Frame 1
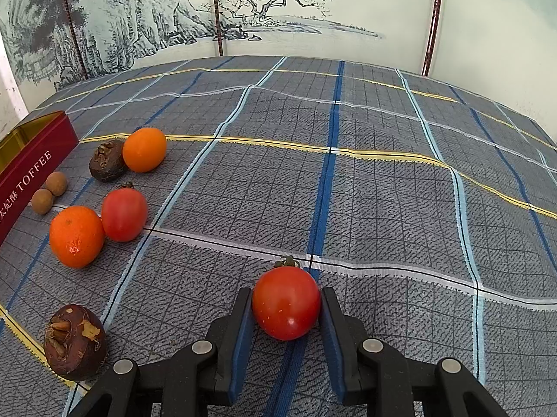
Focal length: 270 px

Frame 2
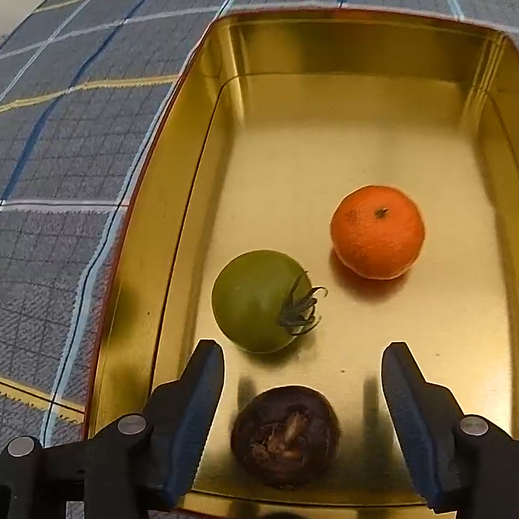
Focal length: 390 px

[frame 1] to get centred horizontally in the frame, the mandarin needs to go right.
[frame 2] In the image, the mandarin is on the right.
